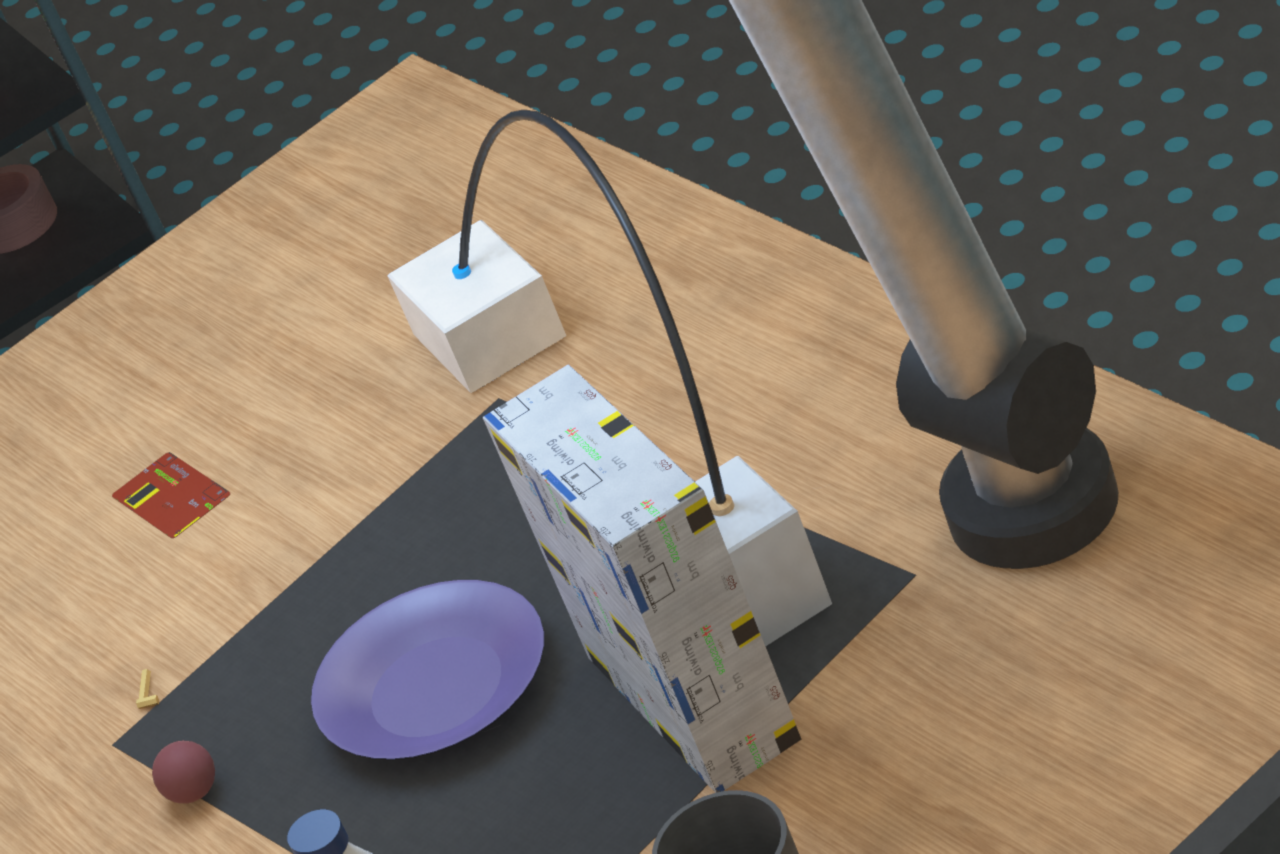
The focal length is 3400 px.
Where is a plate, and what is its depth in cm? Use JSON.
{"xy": [427, 669], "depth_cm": 219.4}
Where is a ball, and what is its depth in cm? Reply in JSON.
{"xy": [183, 772], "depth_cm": 214.7}
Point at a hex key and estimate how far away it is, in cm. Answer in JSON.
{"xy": [144, 691], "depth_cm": 226.1}
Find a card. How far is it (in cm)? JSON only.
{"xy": [171, 495], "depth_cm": 242.5}
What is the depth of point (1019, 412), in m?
2.023
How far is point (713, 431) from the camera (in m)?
2.296
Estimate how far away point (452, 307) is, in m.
2.388
